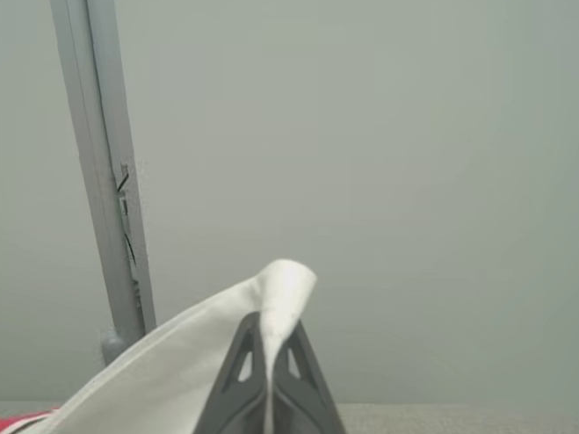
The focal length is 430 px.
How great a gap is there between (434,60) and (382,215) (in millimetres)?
186

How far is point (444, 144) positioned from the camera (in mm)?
554

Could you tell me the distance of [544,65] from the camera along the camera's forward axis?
1.733 ft

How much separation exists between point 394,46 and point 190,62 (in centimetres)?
22.9

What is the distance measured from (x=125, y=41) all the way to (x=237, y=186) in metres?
0.205

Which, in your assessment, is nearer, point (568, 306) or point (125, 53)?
point (125, 53)

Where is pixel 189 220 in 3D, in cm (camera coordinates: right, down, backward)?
(-13.5, 0.5, -57.9)

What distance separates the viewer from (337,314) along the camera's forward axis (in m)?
0.630

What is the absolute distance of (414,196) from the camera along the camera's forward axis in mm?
574

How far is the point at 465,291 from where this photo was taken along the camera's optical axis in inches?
24.36

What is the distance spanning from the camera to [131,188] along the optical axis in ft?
1.852

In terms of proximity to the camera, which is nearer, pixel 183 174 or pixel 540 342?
pixel 183 174

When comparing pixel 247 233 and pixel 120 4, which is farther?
pixel 247 233

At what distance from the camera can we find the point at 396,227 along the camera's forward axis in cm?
58.7

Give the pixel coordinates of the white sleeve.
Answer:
[139, 433]

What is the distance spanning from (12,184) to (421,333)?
0.602 metres

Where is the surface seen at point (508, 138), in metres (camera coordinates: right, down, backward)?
(0.259, -0.092, -0.553)

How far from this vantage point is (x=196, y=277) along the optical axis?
0.607 metres
